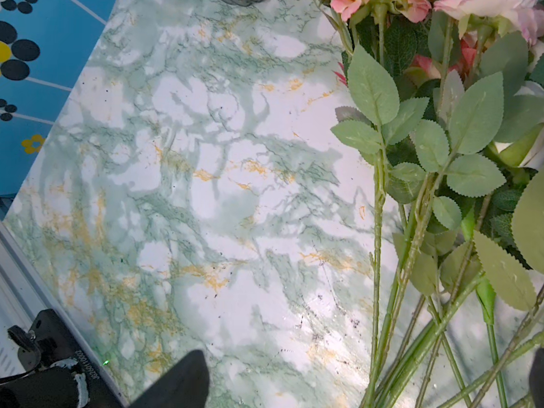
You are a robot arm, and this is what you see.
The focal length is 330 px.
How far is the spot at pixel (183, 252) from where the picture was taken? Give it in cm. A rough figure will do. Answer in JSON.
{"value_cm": 40}
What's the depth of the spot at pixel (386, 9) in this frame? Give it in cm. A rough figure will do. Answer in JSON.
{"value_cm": 23}
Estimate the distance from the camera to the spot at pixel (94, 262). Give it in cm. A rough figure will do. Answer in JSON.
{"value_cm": 47}
